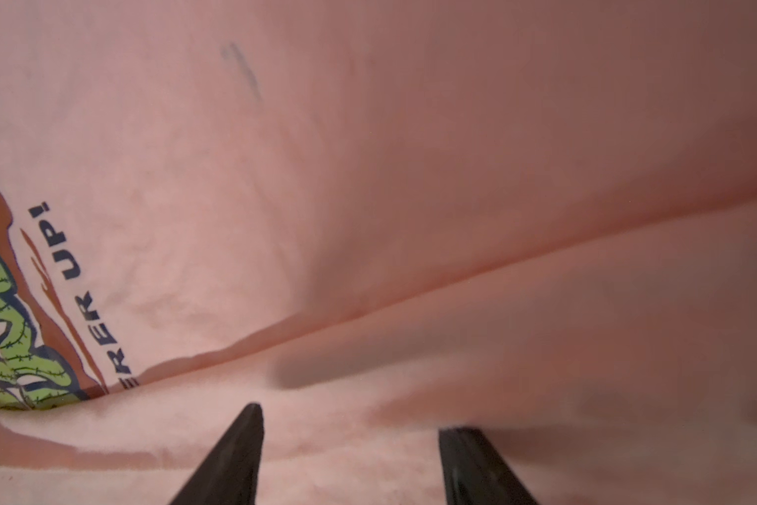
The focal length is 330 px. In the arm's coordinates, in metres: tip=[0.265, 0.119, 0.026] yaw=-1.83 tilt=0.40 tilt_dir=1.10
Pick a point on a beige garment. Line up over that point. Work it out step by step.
Beige garment: at (431, 172)
Going straight down, the gripper lands at: (358, 397)
Offset right in the picture: about 0.015 m
Offset up in the picture: about 0.065 m
Picture right, in the arm's axes = (cos(yaw), sin(yaw)) = (cos(-1.83), sin(-1.83)) = (-0.256, -0.967)
Picture up, in the arm's axes = (-sin(yaw), cos(yaw)) = (0.967, -0.256)
Move = offset right * picture right + offset up * picture up = 0.015 * (-0.256, -0.967) + 0.065 * (0.967, -0.256) = (0.059, -0.031) m
New position = tip + move = (0.265, 0.119) + (0.059, -0.031) = (0.324, 0.088) m
Length of the move = sqrt(0.059^2 + (-0.031)^2) = 0.067 m
Already lined up (within 0.02 m)? 0.067 >= 0.02, so no
